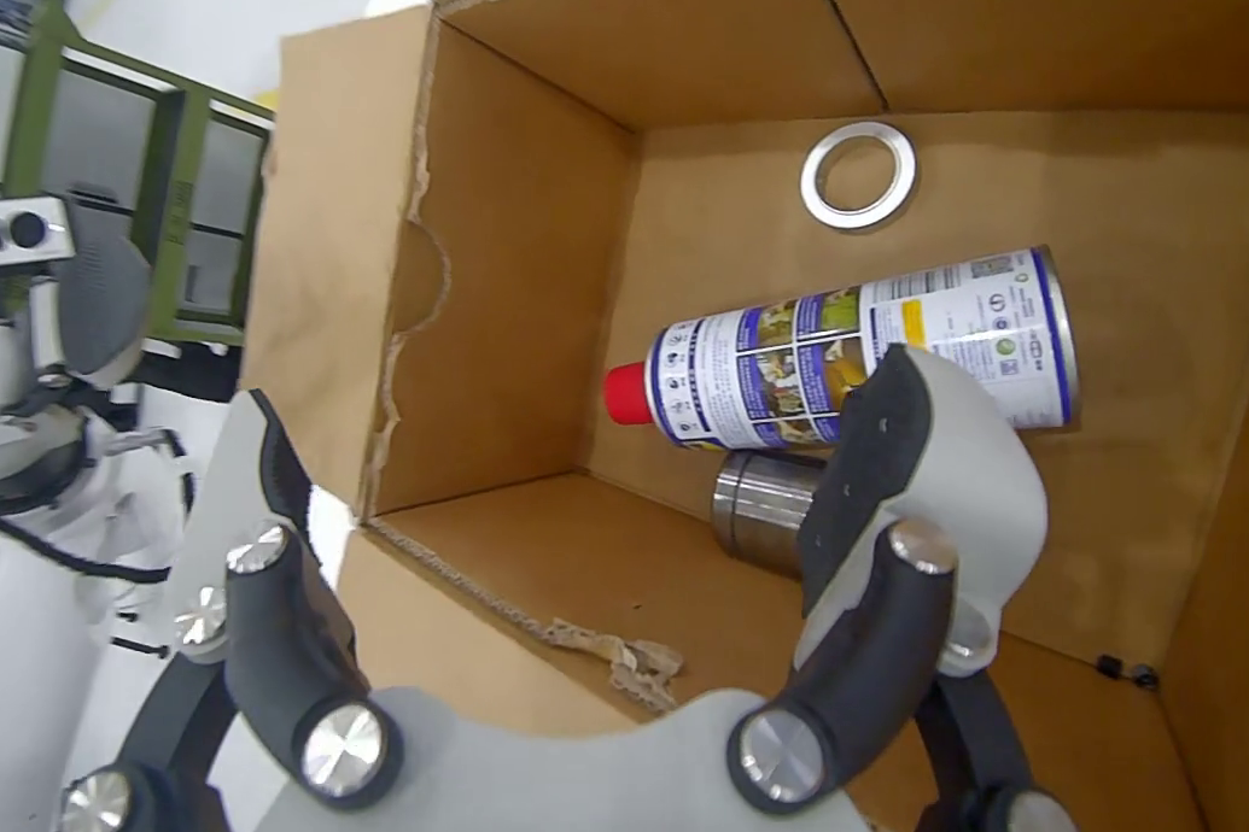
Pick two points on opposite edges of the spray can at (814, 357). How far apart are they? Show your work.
True size ≈ 19.8 cm
Endpoints: (610, 375), (1071, 335)
Apparent size = √((1071 − 610)² + (375 − 335)²) = 463 px
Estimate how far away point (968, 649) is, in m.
0.071
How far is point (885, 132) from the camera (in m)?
0.261
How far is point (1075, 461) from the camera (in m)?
0.222
